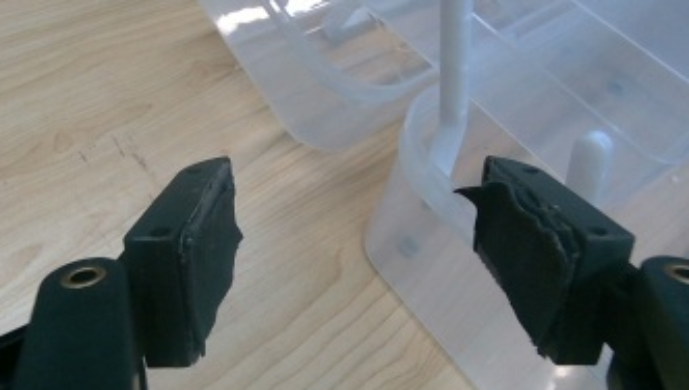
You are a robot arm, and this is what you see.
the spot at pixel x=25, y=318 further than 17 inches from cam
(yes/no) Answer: No.
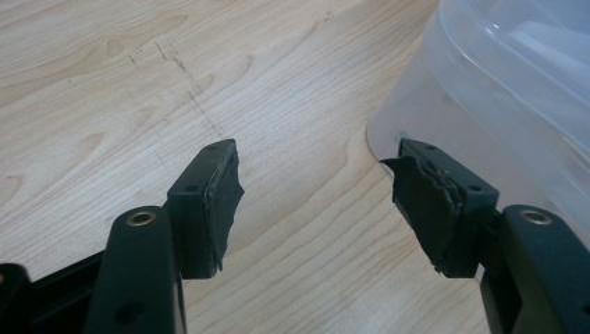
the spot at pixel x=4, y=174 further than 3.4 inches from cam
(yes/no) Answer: Yes.
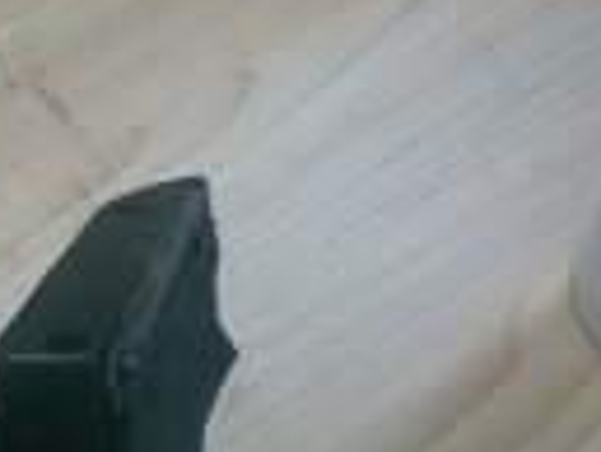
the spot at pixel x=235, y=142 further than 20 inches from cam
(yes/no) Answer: No.
